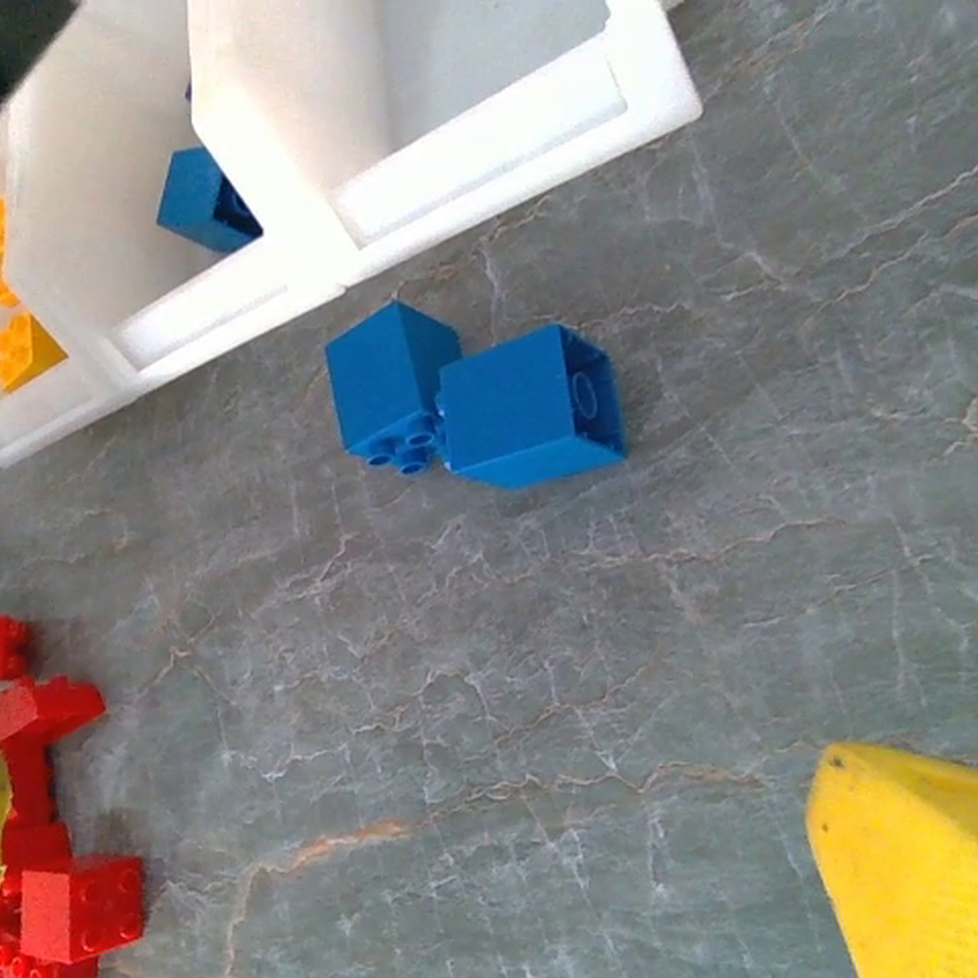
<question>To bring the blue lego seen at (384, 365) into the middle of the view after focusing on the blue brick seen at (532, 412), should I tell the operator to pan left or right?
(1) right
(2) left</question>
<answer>2</answer>
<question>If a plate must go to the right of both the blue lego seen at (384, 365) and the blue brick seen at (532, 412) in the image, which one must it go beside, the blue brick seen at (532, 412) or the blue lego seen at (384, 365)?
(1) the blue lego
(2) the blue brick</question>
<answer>2</answer>
